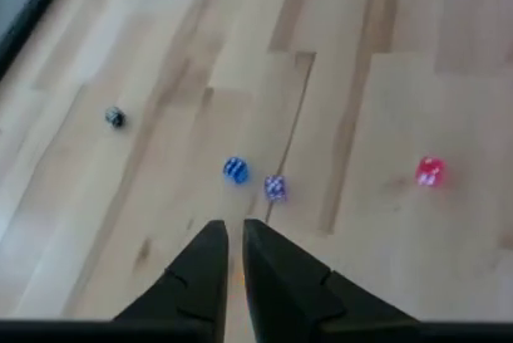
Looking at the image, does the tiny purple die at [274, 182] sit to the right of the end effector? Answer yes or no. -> yes
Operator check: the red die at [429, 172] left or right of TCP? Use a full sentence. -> From the hand's current position, the red die at [429, 172] is to the right.
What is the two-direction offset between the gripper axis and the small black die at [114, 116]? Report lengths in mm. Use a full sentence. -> In gripper coordinates, pointing the fingers straight at the small black die at [114, 116] calls for a shift of 86 millimetres left and 30 millimetres down.
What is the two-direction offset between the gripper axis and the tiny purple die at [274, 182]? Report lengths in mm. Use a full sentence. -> The sideways and vertical offset from the gripper's axis to the tiny purple die at [274, 182] is 42 millimetres right and 53 millimetres down.
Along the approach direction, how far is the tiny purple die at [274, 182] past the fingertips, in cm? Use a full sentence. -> The remaining forward travel before the fingers are even with the tiny purple die at [274, 182] is 16.2 centimetres.
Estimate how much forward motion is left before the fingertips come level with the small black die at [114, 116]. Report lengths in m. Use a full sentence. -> In the pointing direction, the distance still to close between the jaws and the small black die at [114, 116] is 0.261 metres.
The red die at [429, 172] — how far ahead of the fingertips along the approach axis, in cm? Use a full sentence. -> Along where the gripper points, the separation between its tips and the red die at [429, 172] is 13.8 centimetres.
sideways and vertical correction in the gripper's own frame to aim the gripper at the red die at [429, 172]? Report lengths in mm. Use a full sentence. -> In the gripper's frame, pointing the fingers straight at the red die at [429, 172] calls for a shift of 133 millimetres right and 36 millimetres down.
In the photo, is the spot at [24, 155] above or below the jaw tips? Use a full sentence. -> In the photo, the spot at [24, 155] is above the jaw tips.
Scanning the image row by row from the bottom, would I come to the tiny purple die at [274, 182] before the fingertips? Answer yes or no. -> No.
